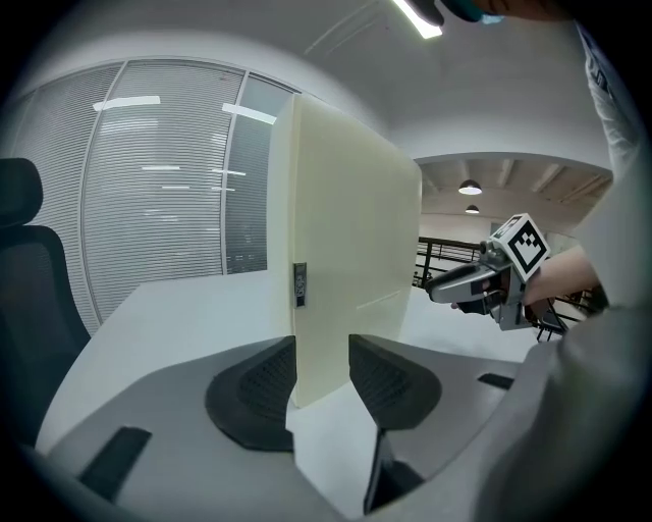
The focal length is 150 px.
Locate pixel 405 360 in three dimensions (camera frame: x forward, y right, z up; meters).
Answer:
(0.060, 0.039, -0.046)

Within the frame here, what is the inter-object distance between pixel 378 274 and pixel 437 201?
5775 millimetres

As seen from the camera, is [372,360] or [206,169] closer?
[372,360]

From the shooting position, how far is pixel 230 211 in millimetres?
948

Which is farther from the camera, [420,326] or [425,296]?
[425,296]

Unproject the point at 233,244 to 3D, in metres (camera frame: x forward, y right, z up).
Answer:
(1.003, -0.643, 0.127)

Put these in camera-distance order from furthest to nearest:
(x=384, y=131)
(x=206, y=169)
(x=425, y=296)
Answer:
(x=384, y=131), (x=206, y=169), (x=425, y=296)

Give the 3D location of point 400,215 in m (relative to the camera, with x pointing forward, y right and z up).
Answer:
(0.157, 0.085, 0.052)

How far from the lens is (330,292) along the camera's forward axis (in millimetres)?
139

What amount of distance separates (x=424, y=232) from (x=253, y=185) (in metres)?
5.50

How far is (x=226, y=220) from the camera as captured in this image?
942 millimetres

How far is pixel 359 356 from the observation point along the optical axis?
0.289 ft

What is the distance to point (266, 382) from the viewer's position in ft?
0.20

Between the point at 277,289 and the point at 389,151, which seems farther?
the point at 389,151

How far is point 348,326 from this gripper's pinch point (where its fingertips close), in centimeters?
5.1

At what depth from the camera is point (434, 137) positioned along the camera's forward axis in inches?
56.44

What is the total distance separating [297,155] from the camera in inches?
3.91

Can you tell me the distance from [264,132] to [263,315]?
1.34 metres

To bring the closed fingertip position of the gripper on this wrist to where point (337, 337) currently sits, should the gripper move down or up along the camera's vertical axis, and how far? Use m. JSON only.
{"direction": "down", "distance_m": 0.026}

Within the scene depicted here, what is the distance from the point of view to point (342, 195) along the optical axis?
119mm

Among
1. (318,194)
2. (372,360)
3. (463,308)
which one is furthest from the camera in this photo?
(463,308)

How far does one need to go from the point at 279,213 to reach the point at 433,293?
23.3cm

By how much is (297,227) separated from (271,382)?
0.10 metres

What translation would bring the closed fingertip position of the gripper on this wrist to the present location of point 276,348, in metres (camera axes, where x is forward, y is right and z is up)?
(-0.034, -0.034, 0.006)

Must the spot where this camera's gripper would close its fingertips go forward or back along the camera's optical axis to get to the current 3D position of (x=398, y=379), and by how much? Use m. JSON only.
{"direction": "back", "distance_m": 0.053}

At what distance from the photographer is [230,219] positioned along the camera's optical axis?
95.8 centimetres

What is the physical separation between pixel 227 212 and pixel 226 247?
242 mm
